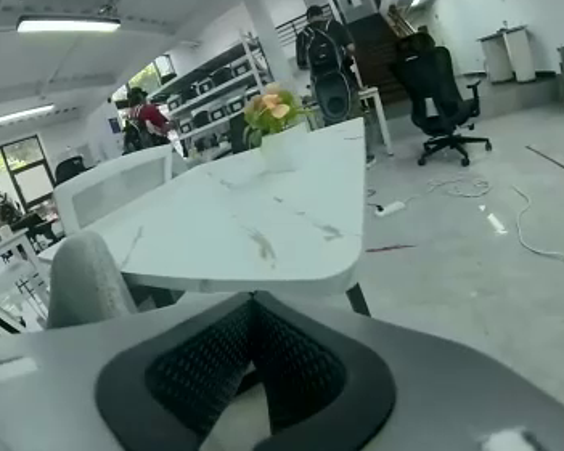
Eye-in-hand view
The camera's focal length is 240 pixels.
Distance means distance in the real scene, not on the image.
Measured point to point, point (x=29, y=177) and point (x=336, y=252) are 22.4 ft apart.
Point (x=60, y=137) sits 13.3 ft from the camera.
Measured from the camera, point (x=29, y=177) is 12.4 ft away.
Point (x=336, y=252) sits 0.5 ft from the camera.
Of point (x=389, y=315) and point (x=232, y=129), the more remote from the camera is point (x=232, y=129).
